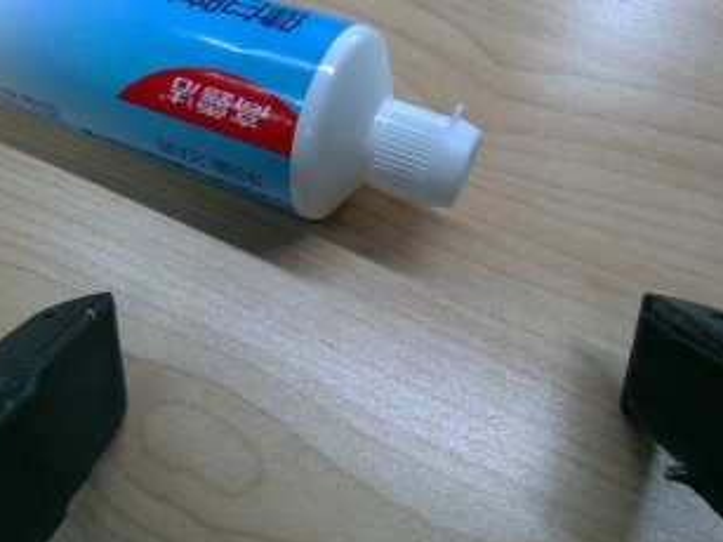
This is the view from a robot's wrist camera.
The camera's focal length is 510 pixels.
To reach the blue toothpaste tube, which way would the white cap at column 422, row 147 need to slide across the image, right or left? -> left
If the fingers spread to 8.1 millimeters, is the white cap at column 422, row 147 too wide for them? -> yep
